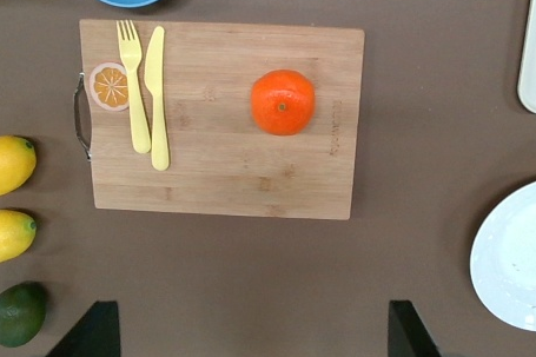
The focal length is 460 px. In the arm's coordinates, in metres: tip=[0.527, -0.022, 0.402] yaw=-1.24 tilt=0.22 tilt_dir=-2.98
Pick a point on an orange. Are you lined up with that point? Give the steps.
Orange: pixel (284, 92)
Where the gripper would land: (285, 102)
Error right in the image ≈ -0.001 m
Error up in the image ≈ 0.010 m
Image right, in the arm's axes = (cos(yaw), sin(yaw)) = (cos(-1.24), sin(-1.24)) = (0.325, -0.946)
Image up, in the arm's axes = (-sin(yaw), cos(yaw)) = (0.946, 0.325)
Move = error right × image right + error up × image up = -0.001 × (0.325, -0.946) + 0.010 × (0.946, 0.325) = (0.009, 0.004) m
Target = tip + move = (0.527, -0.022) + (0.009, 0.004) = (0.536, -0.018) m
Length of the move = √(0.009² + 0.004²) = 0.010 m
Lined up (within 0.02 m)? 0.010 < 0.02, so yes
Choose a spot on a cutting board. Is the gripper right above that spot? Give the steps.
Cutting board: pixel (231, 169)
Where the gripper would land: (285, 102)
Error right in the image ≈ -0.071 m
Error up in the image ≈ -0.096 m
Image right, in the arm's axes = (cos(yaw), sin(yaw)) = (cos(-1.24), sin(-1.24)) = (0.325, -0.946)
Image up, in the arm's axes = (-sin(yaw), cos(yaw)) = (0.946, 0.325)
Move = error right × image right + error up × image up = -0.071 × (0.325, -0.946) + (-0.096) × (0.946, 0.325) = (-0.114, 0.036) m
Target = tip + move = (0.527, -0.022) + (-0.114, 0.036) = (0.413, 0.014) m
Length of the move = √((-0.114)² + 0.036²) = 0.120 m
Lined up (within 0.02 m)? 0.120 ≥ 0.02, so no
